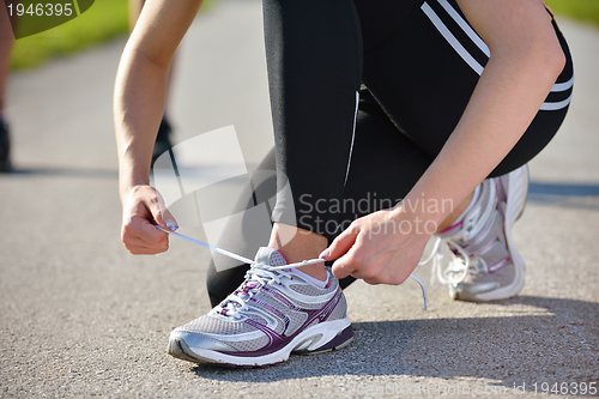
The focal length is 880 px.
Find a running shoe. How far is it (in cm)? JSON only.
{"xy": [266, 320], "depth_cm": 119.5}
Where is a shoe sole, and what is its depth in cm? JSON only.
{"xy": [297, 345], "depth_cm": 122.0}
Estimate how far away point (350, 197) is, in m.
1.317
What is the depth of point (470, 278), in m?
1.455
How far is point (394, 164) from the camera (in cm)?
134.3
